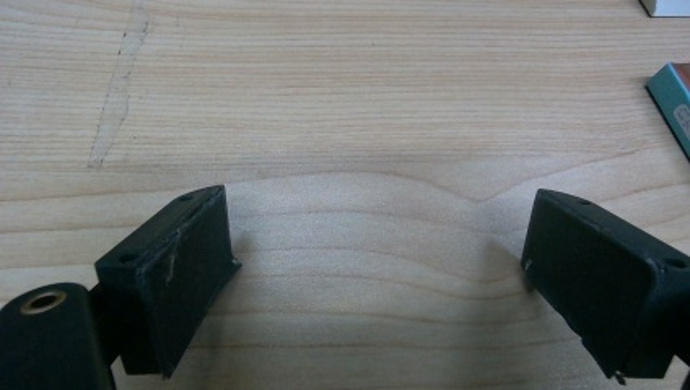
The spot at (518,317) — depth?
about 3.7in

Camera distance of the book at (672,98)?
about 4.7in

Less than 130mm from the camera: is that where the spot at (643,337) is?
yes

